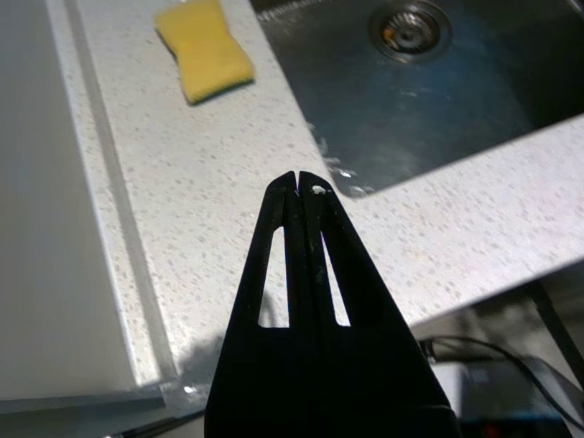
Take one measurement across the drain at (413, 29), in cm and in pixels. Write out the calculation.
True span: about 11.7 cm
Endpoints: (369, 29), (450, 29)
Apparent span = 450 - 369 = 81 px
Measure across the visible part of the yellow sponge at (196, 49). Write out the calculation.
True span: about 5.0 cm
Endpoints: (177, 58), (231, 35)
Apparent span = sqrt((231 - 177)^2 + (58 - 35)^2) = 59 px
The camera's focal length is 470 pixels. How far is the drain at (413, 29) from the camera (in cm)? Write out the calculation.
Distance = focal length * true span / apparent span = 470 * 11.7 / 81 = 67.9 cm
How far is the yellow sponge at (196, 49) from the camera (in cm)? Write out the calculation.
Distance = focal length * true span / apparent span = 470 * 5.0 / 59 = 39.8 cm
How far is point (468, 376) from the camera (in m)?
1.006
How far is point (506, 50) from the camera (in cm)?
65.1
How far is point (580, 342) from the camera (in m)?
0.958
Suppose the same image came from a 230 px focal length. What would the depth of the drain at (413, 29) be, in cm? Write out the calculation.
Distance = focal length * true span / apparent span = 230 * 11.7 / 81 = 33.2 cm
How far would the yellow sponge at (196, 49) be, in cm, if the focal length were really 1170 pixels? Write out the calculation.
Distance = focal length * true span / apparent span = 1170 * 5.0 / 59 = 99.2 cm
